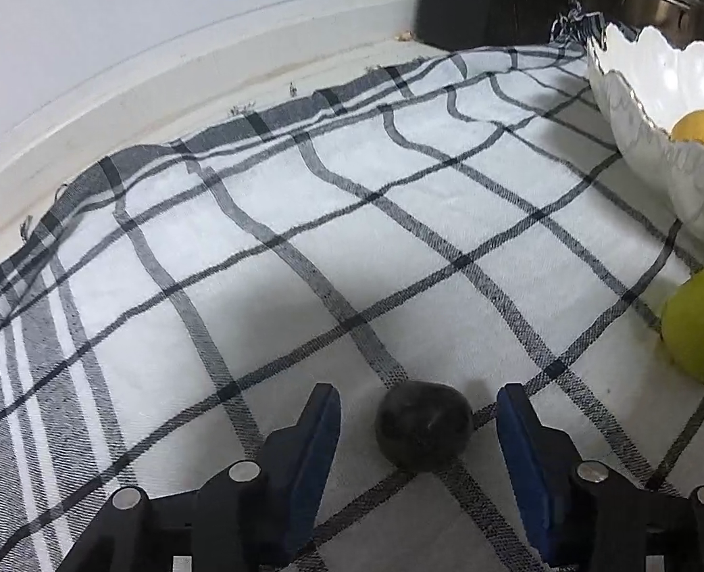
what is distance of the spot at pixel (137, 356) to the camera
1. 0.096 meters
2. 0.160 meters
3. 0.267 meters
2
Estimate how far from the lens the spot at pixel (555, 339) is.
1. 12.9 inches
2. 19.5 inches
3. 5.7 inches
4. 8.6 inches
3
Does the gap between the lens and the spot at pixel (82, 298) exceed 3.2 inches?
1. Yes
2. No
1
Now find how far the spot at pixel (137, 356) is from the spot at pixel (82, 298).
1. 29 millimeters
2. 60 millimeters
2
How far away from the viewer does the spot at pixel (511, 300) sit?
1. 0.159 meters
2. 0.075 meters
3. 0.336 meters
1
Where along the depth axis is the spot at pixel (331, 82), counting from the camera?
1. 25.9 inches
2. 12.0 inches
2
